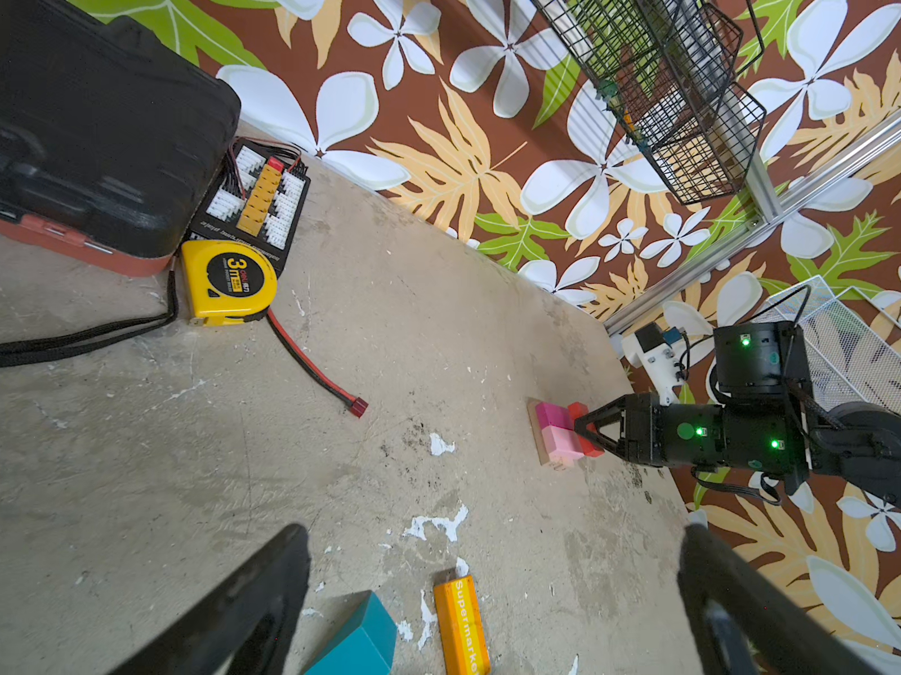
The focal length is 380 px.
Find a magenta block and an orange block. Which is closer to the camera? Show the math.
Magenta block: pixel (555, 415), depth: about 47.5 cm
Orange block: pixel (454, 596), depth: about 27.8 cm
Depths: 27.8 < 47.5
Closer: orange block
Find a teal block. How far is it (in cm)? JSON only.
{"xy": [360, 652], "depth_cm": 21.2}
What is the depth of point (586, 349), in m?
0.743
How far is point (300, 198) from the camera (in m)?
0.380
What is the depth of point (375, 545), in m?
0.272
